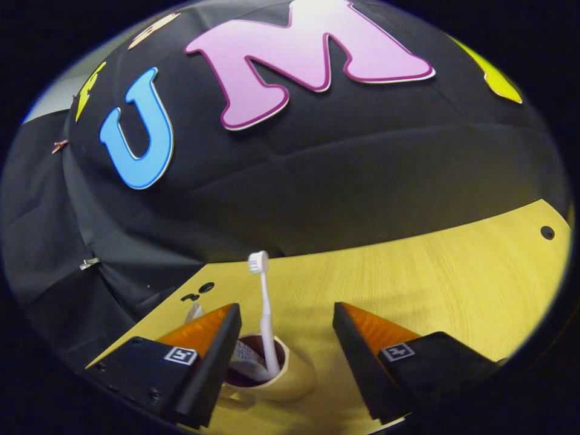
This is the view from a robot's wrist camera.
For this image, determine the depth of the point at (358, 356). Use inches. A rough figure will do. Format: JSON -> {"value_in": 3}
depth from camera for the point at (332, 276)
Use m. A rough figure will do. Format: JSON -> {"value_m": 0.34}
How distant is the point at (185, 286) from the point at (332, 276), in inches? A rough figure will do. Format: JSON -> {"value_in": 17}
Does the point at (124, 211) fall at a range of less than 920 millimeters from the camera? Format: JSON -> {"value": true}
